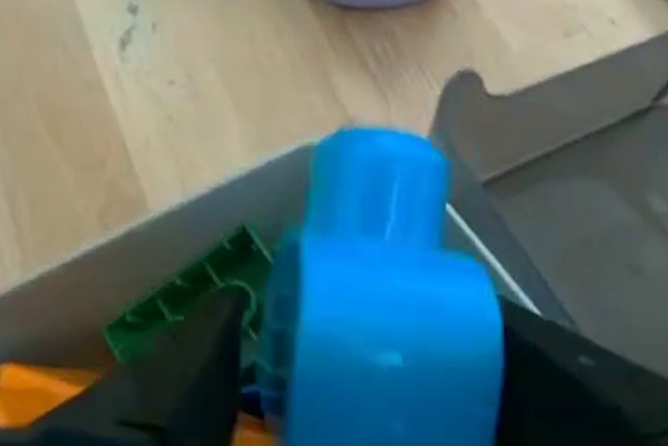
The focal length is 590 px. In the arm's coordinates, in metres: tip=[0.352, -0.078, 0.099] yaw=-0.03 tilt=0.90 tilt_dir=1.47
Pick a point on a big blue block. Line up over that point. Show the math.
Big blue block: pixel (377, 321)
Where the gripper would land: (359, 315)
Offset right in the picture ≈ -0.003 m
Offset up in the picture ≈ -0.011 m
Picture right, in the arm's axes = (cos(yaw), sin(yaw)) = (cos(-0.03), sin(-0.03)) = (1.000, -0.030)
Picture up, in the arm's axes = (-sin(yaw), cos(yaw)) = (0.030, 1.000)
Move = offset right × picture right + offset up × picture up = -0.003 × (1.000, -0.030) + (-0.011) × (0.030, 1.000) = (-0.003, -0.011) m
Goal = tip + move = (0.352, -0.078) + (-0.003, -0.011) = (0.349, -0.089) m
Distance to move = √((-0.003)² + (-0.011)²) = 0.011 m
Already lined up (within 0.02 m)? 0.011 < 0.02, so yes
